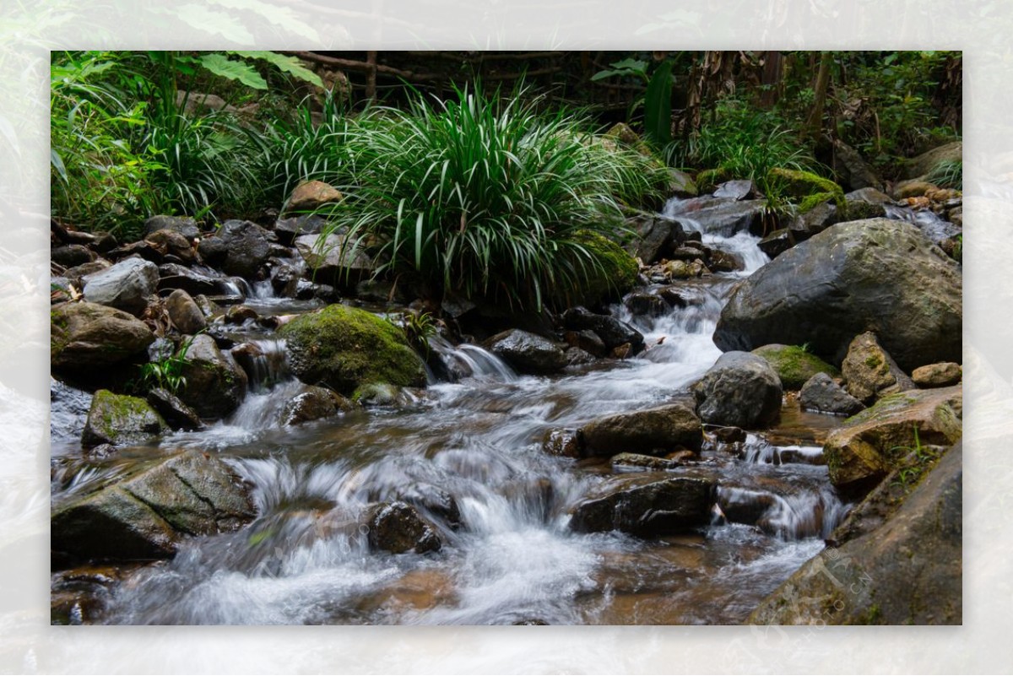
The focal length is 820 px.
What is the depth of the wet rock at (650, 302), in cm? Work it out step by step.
Edge pixels: (624, 303), (669, 305)
True span ≈ 27.6 cm
Apparent span = √((669 − 624)² + (305 − 303)²) = 45 px
Distance from the camera = focal length × true span ÷ apparent span = 820 × 27.6 ÷ 45 = 502.9 cm
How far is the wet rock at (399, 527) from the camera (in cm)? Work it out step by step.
Edge pixels: (366, 536), (441, 536)
True span ≈ 22.5 cm
Apparent span = 441 − 366 = 75 px
Distance from the camera = focal length × true span ÷ apparent span = 820 × 22.5 ÷ 75 = 246.0 cm
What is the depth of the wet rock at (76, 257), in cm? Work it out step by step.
Edge pixels: (50, 259), (94, 252)
True span ≈ 18.7 cm
Apparent span = √((94 − 50)² + (259 − 252)²) = 45 px
Distance from the camera = focal length × true span ÷ apparent span = 820 × 18.7 ÷ 45 = 340.8 cm
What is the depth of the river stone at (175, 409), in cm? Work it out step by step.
Edge pixels: (151, 389), (195, 430)
True span ≈ 23.5 cm
Apparent span = √((195 − 151)² + (430 − 389)²) = 60 px
Distance from the camera = focal length × true span ÷ apparent span = 820 × 23.5 ÷ 60 = 321.2 cm
